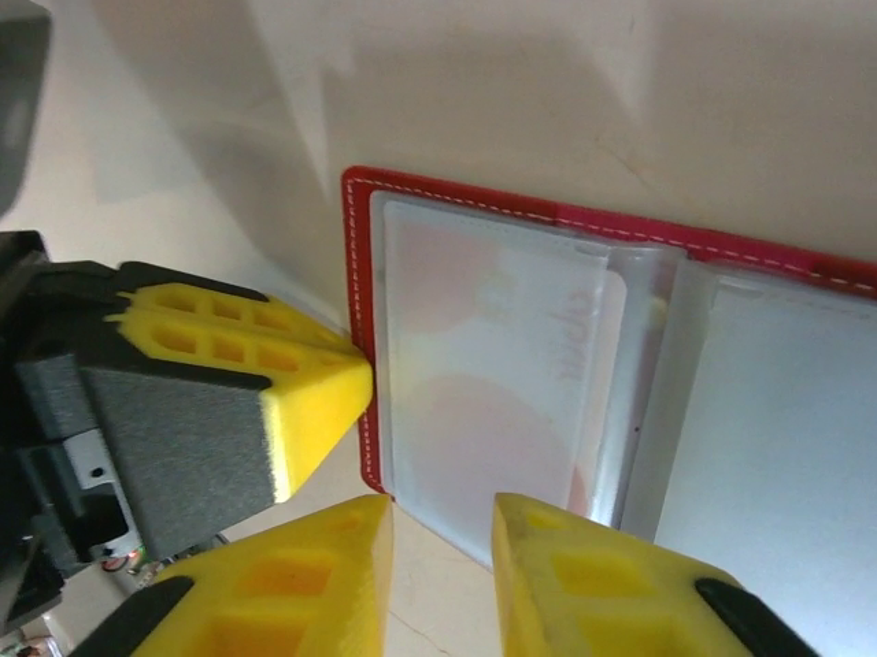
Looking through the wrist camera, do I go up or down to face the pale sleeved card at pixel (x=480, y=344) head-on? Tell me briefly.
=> In the picture, up.
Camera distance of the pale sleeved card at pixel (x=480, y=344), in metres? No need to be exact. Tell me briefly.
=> About 0.12 meters from the camera.
